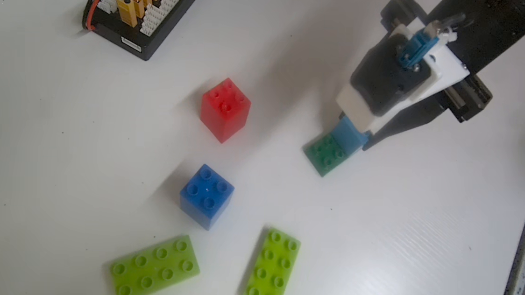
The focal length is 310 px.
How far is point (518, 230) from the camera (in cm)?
34.8
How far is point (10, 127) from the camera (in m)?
0.262
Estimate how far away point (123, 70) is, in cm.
30.2
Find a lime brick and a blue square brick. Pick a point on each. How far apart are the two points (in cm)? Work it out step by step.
Lime brick: at (156, 268), depth ≈ 24.3 cm
Blue square brick: at (206, 194), depth ≈ 24.5 cm
Difference in the image plane ≈ 6.6 cm
Depth difference = 24.5 - 24.3 = 0.2 cm
Distance = sqrt(difference in the image plane^2 + depth difference^2) = sqrt(6.6^2 + 0.2^2) = 6.6 cm
